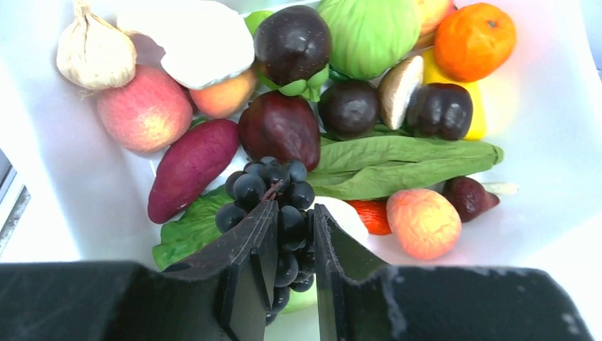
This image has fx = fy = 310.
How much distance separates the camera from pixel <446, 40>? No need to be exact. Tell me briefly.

295 mm from the camera.

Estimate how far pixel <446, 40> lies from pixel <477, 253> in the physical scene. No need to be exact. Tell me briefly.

Straight line: 201 mm.

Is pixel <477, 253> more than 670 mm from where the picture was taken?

no

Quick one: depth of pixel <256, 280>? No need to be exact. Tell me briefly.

Around 87 mm.

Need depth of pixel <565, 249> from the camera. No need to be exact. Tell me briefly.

244 mm.

